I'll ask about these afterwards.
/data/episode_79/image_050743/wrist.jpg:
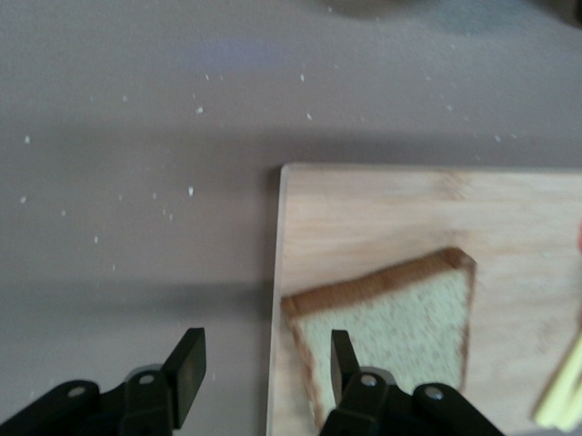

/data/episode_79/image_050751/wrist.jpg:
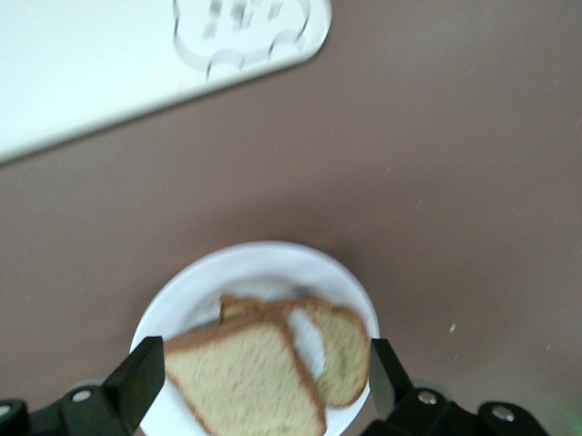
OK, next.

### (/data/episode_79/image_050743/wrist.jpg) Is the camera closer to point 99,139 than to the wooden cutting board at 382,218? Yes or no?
yes

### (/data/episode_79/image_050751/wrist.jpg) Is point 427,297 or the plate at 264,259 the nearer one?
plate at 264,259

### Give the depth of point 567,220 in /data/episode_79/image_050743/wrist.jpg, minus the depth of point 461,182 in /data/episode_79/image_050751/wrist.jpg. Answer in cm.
-14.1

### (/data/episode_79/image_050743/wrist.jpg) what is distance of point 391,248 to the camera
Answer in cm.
20.7

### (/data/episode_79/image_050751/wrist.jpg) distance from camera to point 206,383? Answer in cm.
29.0

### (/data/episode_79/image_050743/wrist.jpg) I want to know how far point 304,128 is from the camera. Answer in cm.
18.4

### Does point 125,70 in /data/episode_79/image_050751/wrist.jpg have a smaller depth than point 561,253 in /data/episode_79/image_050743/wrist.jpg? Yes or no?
no

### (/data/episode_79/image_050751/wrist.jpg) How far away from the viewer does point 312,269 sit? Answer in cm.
31.5

